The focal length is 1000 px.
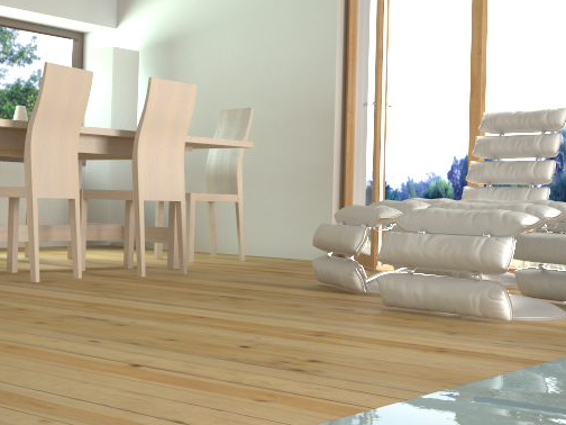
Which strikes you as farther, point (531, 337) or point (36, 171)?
point (36, 171)

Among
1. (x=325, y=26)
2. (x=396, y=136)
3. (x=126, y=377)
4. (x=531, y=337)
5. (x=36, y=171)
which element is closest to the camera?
(x=126, y=377)

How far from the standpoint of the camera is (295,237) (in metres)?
7.01

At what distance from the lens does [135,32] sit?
798cm

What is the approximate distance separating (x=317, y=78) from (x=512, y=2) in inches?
55.9

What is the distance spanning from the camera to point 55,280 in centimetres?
467

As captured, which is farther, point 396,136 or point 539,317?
point 396,136

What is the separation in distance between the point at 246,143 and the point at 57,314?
274 centimetres

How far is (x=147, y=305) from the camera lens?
147 inches

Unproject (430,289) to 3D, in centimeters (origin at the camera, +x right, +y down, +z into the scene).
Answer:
(53, 28, 367)

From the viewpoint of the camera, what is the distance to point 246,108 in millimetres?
6615

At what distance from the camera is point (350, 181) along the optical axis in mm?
6731

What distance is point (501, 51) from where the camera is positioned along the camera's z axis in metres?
6.25

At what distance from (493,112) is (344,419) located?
14.0ft

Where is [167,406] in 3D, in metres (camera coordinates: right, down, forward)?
(-0.23, 0.38, 1.95)

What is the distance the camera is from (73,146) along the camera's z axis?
484cm

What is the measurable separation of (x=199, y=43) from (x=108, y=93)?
80 cm

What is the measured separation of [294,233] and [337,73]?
1.15 m

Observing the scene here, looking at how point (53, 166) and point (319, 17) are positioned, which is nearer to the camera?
point (53, 166)

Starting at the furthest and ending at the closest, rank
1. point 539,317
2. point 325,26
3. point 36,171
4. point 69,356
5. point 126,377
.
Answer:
point 325,26 > point 36,171 > point 539,317 > point 69,356 > point 126,377

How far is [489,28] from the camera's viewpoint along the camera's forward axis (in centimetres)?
630

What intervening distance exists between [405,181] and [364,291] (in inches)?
820

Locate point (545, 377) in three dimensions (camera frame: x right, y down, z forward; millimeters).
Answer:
(630, 395, 2452)
